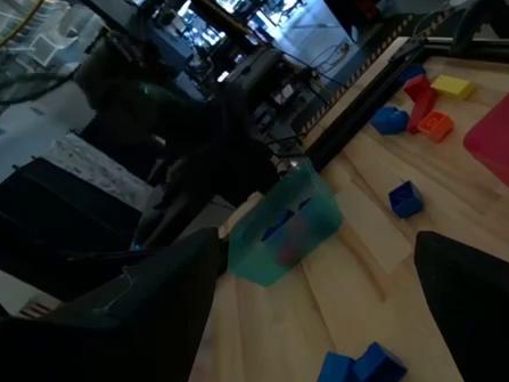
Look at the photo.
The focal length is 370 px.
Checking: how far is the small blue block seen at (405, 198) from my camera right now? Depth: 42.8 cm.
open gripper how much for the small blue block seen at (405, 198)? roughly 3.5 cm
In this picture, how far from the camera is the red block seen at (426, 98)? That's 54.3 cm.
